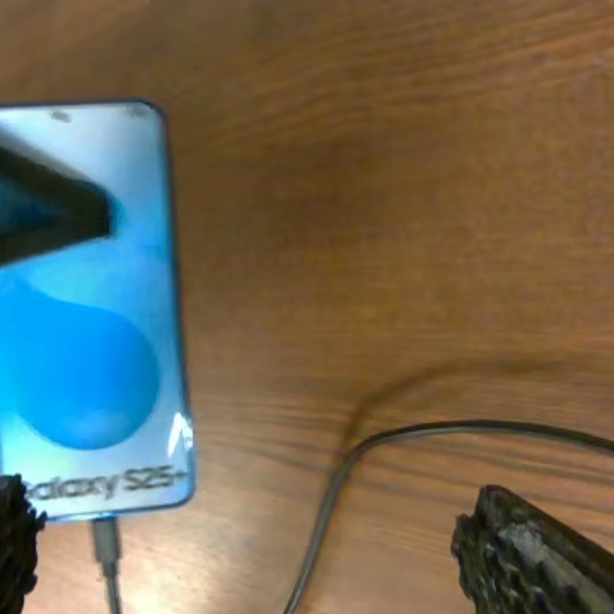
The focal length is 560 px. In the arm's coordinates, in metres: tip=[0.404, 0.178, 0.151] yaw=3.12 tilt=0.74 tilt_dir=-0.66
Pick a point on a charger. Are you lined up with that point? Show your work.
Charger: at (550, 432)
Where the gripper would land if lowered vertically: (487, 389)
Offset right in the image ~ 0.022 m
Offset up in the image ~ -0.014 m
Image right, in the arm's axes = (cos(yaw), sin(yaw)) = (cos(3.12), sin(3.12)) = (-1.000, 0.022)
Image up, in the arm's axes = (-sin(yaw), cos(yaw)) = (-0.022, -1.000)
Move = offset right * image right + offset up * image up = 0.022 * (-1.000, 0.022) + (-0.014) * (-0.022, -1.000) = (-0.022, 0.014) m
New position = tip + move = (0.404, 0.178) + (-0.022, 0.014) = (0.382, 0.192) m
Distance to move = sqrt((-0.022)**2 + 0.014**2) = 0.026 m
Lined up (within 0.02 m)? 0.026 >= 0.02, so no
